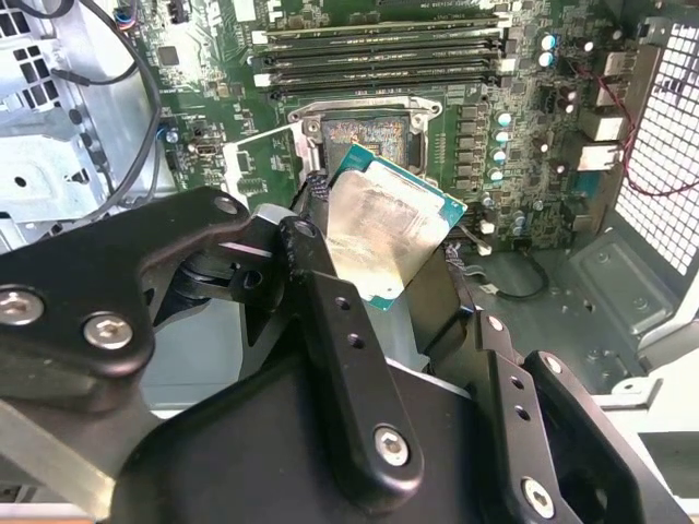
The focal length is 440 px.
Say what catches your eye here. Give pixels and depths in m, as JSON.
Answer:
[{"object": "cpu cover", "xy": [382, 224], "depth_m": 0.143}]

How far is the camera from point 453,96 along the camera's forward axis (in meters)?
0.282

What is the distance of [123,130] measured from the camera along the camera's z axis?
1.016 feet

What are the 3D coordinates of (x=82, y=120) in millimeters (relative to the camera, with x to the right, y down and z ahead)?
(-188, -99, 304)

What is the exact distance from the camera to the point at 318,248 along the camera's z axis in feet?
0.354

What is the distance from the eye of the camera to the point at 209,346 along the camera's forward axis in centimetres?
28.9

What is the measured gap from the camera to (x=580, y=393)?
99mm

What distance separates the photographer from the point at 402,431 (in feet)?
0.212

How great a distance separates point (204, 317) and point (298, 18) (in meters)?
0.209

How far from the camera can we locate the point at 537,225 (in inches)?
13.28

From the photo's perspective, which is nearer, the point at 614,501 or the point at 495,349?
the point at 614,501

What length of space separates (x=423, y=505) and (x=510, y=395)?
0.109 ft

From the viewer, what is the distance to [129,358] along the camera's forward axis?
0.060 metres

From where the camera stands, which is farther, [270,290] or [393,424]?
[270,290]

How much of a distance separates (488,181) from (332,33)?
0.149 m

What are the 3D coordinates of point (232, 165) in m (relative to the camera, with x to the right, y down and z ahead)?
(-0.070, -0.057, 0.262)

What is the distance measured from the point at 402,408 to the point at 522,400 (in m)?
0.032

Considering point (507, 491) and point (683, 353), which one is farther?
point (683, 353)
